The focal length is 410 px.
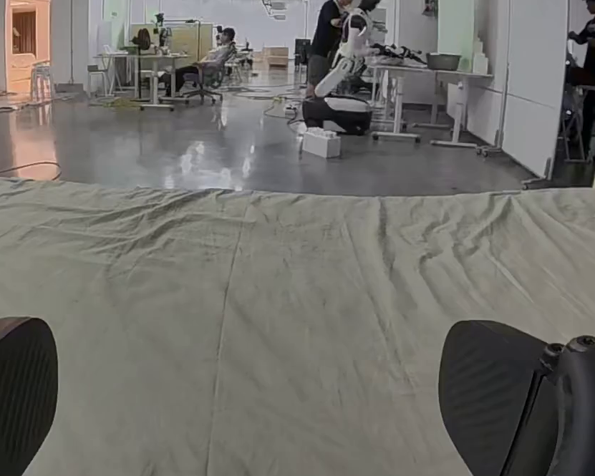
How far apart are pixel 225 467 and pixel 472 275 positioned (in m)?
0.51

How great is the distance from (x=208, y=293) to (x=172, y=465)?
29.9cm

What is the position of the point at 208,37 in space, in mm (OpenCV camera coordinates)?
(-1462, -3303, 6072)

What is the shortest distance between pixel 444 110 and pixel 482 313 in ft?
17.21

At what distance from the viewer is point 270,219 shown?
0.87 meters

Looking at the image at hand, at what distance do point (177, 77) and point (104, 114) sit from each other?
143.7cm

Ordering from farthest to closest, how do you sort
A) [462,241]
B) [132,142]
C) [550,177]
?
[132,142] > [550,177] > [462,241]

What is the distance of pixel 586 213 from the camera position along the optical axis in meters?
0.91

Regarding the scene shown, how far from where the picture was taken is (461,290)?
0.64m

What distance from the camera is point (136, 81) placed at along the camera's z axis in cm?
550.5

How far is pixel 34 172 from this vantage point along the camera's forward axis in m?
2.62

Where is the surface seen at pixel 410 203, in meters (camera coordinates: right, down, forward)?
(0.281, -0.077, 0.994)

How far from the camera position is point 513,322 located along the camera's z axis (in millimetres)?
558

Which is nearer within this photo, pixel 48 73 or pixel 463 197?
pixel 463 197

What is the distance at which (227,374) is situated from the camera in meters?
0.46

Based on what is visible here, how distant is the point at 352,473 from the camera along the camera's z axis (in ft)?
1.15

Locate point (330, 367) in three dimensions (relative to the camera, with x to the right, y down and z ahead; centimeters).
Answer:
(4.1, 15.8, 48.5)

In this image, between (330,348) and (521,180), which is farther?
(521,180)

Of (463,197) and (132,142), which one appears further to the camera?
(132,142)

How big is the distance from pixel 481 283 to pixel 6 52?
790.7 centimetres

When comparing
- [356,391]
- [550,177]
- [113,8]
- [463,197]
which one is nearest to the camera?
[356,391]

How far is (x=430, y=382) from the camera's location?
1.516ft

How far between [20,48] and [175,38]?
10.061 feet
